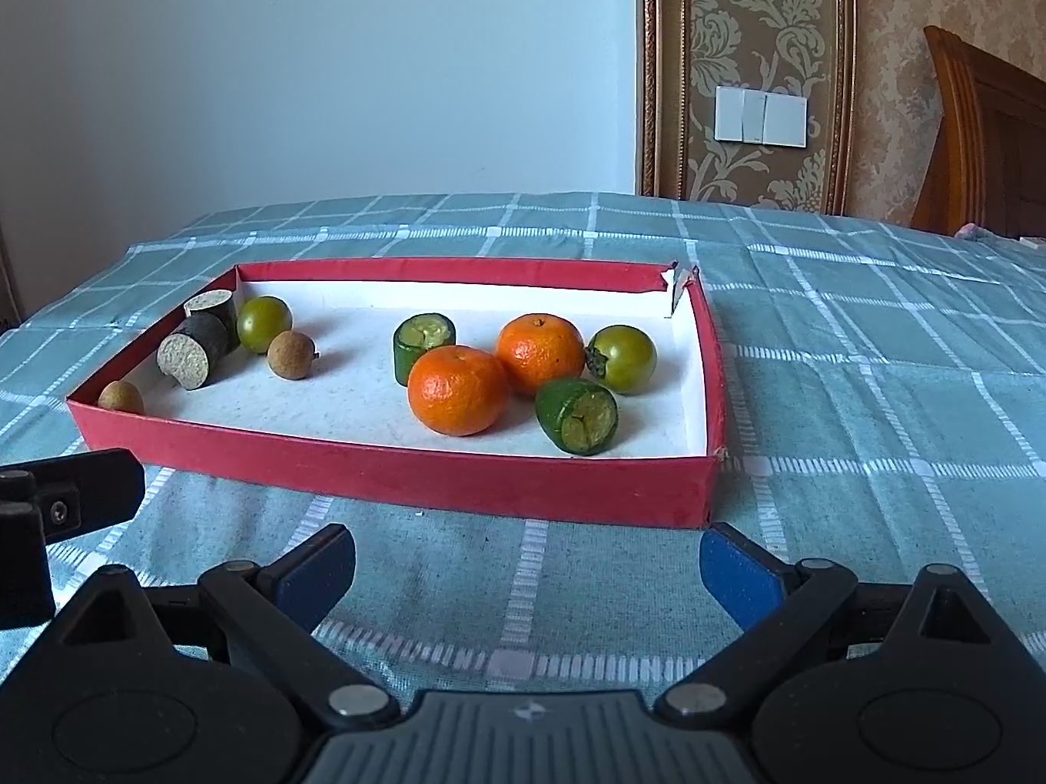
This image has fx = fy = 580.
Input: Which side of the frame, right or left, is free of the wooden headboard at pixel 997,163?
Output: Left
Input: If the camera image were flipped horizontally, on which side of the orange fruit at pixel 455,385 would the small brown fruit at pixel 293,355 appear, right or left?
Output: Right
